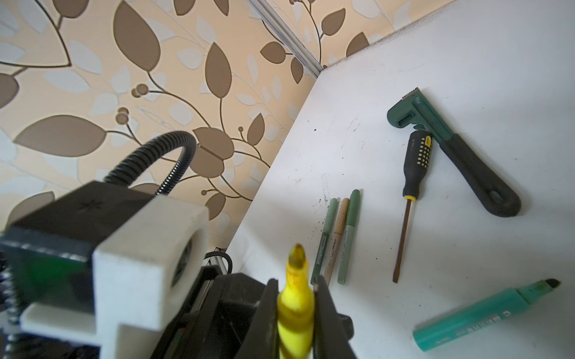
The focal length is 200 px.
Is 80 mm of forward travel too little to carry the fingertips to the point where they line up with the teal pen @ (x=510, y=302)? (Y/N) N.
Which way across the photo must the teal pen @ (x=510, y=302) be dragged so that it reaches the grey-green marker @ (x=354, y=198)? Answer right or left. left
The teal pen @ (x=510, y=302) stays put; to reach it, must the grey-green marker @ (x=354, y=198) move farther from the camera or closer to it? closer
To get to the teal pen @ (x=510, y=302), what vertical direction in the photo does the grey-green marker @ (x=354, y=198) need to move in? down
